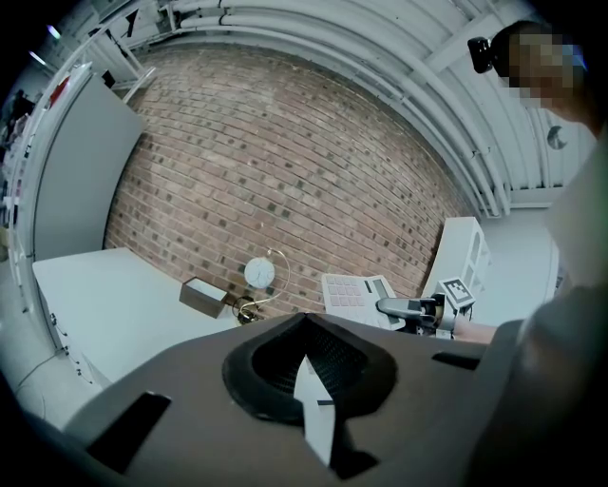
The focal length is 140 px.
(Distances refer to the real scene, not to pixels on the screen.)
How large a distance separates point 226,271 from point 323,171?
75.3cm

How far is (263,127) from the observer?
2.164 feet

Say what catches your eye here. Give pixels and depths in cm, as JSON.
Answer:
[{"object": "calculator", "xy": [353, 294], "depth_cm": 25.2}]

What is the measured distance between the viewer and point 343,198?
783 millimetres

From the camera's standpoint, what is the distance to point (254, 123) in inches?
25.40

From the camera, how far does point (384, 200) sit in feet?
2.759

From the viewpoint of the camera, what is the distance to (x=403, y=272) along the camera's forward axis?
92.3 centimetres

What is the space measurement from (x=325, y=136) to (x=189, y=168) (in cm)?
79.0

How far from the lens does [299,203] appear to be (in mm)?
737

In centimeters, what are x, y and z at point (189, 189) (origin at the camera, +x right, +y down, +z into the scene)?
(-60.9, -28.1, 61.3)

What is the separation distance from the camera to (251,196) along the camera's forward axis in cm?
68.5

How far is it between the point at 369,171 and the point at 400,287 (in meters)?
0.852

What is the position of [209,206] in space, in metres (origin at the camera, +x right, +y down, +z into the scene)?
(-0.488, -0.185, 0.646)

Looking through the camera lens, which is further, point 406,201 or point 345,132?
point 406,201

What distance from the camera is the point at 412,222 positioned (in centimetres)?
90.8

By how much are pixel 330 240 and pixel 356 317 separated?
59.1cm

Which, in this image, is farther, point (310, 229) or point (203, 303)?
point (310, 229)

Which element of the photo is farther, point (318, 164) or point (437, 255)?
point (437, 255)
